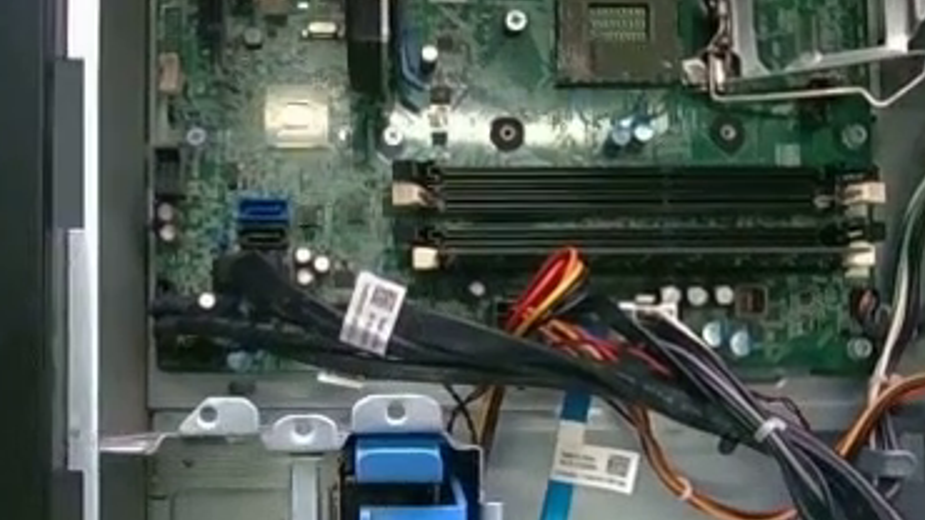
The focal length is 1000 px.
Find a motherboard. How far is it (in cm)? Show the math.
Location: (443, 6)
Edges: (156, 72), (848, 72)
Size in the image = 848 − 156 = 692 px
Physical size ≈ 23.0 cm
Depth = focal length × physical size ÷ size in the image = 1000 × 23.0 ÷ 692 = 33.2 cm
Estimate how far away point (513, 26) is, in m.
0.336
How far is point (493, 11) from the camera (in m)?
0.337
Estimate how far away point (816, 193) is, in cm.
32.7
